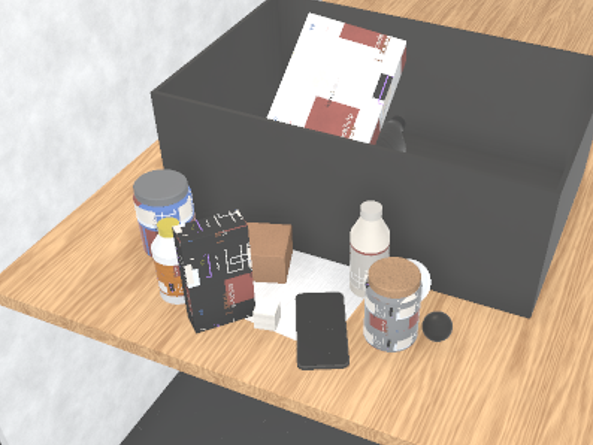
The scene depth at the phone at x=321, y=332 is 109 centimetres.
A straight line from the jar at x=392, y=303 to the ball at x=436, y=326 would be 9 centimetres long.
Out of the jar at x=392, y=303 and the surface at x=178, y=190, the one further from the camera is the surface at x=178, y=190.
The Euclidean distance from the bottle at x=366, y=244 to the phone at x=321, y=332 measures 14 centimetres.
The distance from the surface at x=341, y=38 to the surface at x=178, y=190 is 36 centimetres.
Along the camera's viewing axis, the ball at x=436, y=326 is 105 centimetres out.
As the crow flies, the surface at x=392, y=282 to the surface at x=308, y=47 is 46 centimetres.
